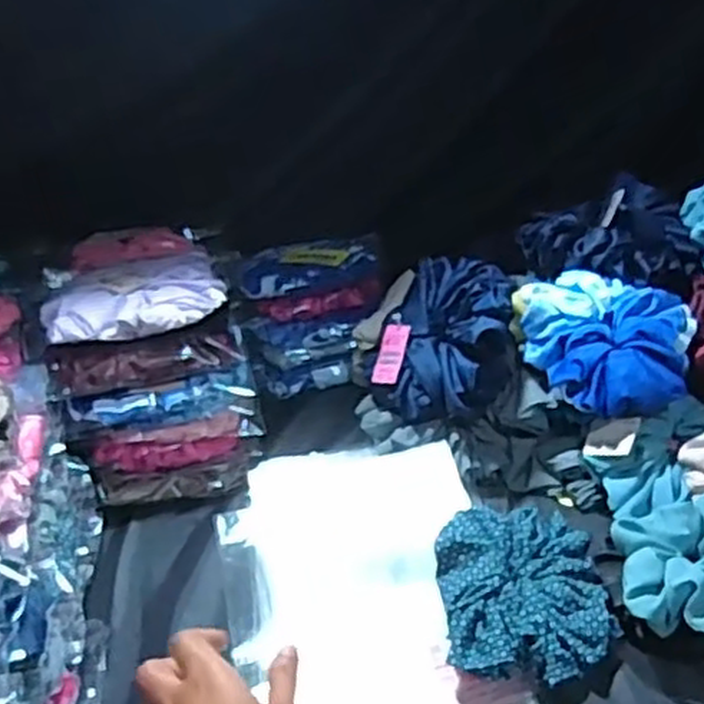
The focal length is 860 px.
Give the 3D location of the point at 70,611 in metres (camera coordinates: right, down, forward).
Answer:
(-0.174, 0.164, 0.540)

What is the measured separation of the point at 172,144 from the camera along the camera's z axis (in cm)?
87.8

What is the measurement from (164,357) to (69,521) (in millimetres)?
132

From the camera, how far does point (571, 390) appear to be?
0.58 m

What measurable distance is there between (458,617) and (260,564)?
158 mm

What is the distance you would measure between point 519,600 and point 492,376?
171mm

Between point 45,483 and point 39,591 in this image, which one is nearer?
point 39,591

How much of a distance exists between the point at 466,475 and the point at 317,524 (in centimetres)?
11.9

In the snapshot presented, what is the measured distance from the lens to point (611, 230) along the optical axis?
637mm

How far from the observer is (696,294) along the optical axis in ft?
2.01

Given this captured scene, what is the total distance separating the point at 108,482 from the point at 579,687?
1.314ft

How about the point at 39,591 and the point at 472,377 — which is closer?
the point at 39,591

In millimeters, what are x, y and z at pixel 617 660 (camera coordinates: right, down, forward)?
(166, 193, 500)

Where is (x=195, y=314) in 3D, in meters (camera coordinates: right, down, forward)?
(-0.107, -0.022, 0.629)

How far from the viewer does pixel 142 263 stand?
68.7 cm

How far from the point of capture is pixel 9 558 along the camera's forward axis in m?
0.50

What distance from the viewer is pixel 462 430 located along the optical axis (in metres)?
0.65

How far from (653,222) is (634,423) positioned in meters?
0.16

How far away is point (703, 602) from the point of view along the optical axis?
458 mm

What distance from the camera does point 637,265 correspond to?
625 millimetres
